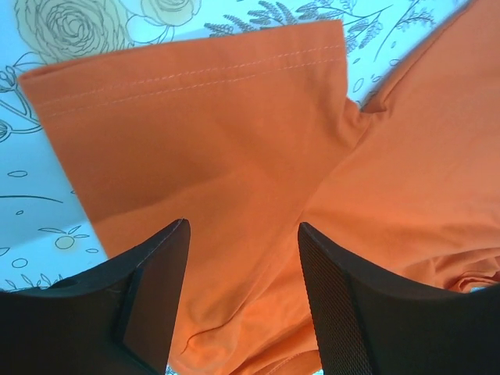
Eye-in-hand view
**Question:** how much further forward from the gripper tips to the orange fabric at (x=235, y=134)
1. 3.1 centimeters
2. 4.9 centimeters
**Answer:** 2

